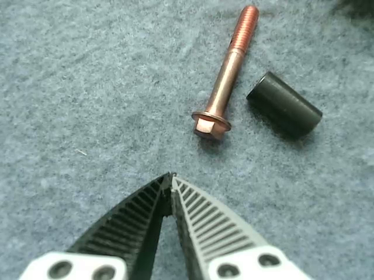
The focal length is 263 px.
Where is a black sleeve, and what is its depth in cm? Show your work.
Location: (285, 105)
Endpoints: (256, 85), (312, 130)
Apparent size = sqrt((312 - 256)^2 + (130 - 85)^2) = 72 px
True size: about 3.4 cm
Depth = focal length * true size / apparent size = 263 * 3.4 / 72 = 12.4 cm
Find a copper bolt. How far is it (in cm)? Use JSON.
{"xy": [225, 82], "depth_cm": 13.4}
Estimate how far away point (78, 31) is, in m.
0.15
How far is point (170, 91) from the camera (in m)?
0.14
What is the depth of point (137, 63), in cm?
14.5
